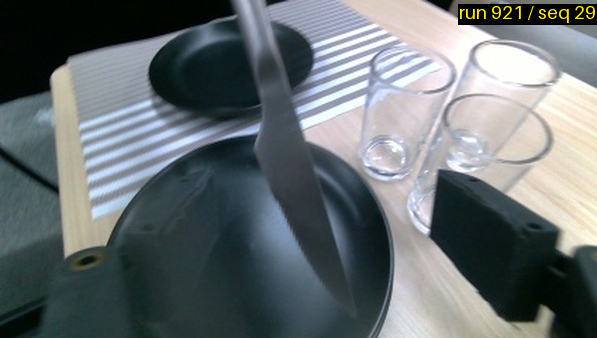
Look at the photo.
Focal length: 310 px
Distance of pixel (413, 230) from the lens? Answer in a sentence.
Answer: The camera is 0.265 m from pixel (413, 230).
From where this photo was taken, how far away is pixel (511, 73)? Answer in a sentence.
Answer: The camera is 0.259 m from pixel (511, 73).
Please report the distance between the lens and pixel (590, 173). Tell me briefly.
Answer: Estimated at 0.296 m.
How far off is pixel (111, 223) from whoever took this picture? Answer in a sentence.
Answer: Pixel (111, 223) sits about 0.281 m away.
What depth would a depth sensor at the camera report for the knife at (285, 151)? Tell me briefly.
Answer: Maybe 0.124 m.
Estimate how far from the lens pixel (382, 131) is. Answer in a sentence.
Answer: Pixel (382, 131) sits about 0.251 m away.
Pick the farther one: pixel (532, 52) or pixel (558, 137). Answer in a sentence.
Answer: Pixel (558, 137) lies farther out.
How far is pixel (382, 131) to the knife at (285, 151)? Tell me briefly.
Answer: 0.149 m
